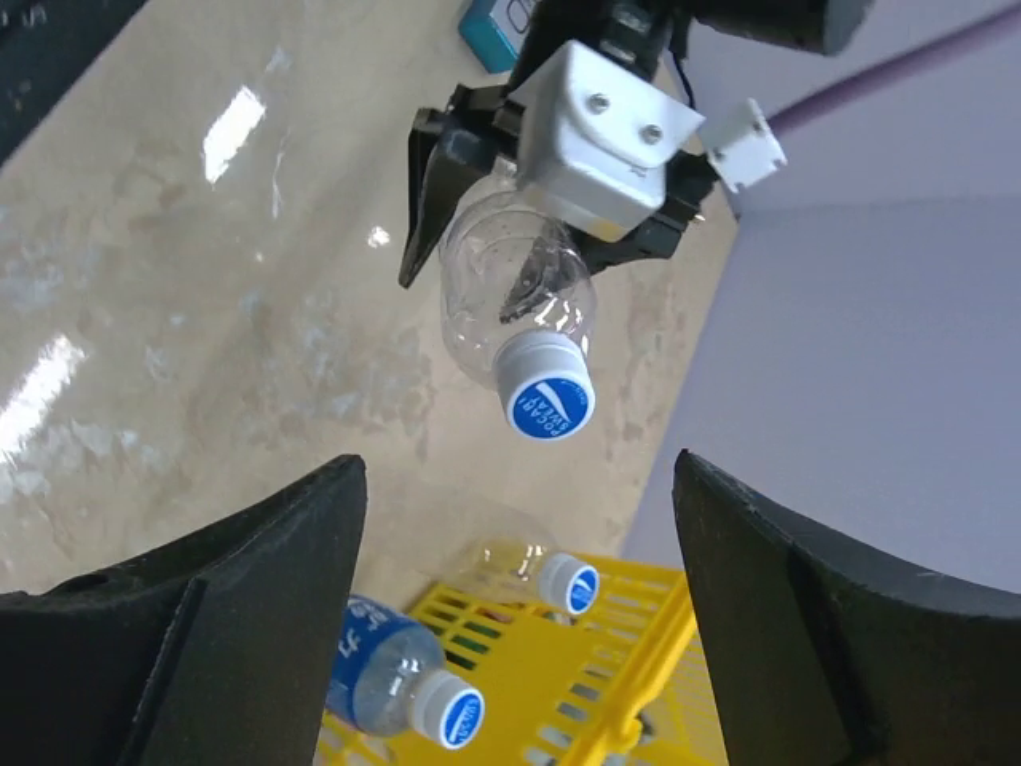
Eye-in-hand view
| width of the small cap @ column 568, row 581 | 35 millimetres |
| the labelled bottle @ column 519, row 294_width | 58 millimetres |
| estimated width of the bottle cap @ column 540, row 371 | 28 millimetres |
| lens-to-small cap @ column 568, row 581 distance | 356 millimetres |
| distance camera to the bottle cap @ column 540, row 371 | 192 millimetres |
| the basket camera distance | 404 millimetres |
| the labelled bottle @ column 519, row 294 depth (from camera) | 215 millimetres |
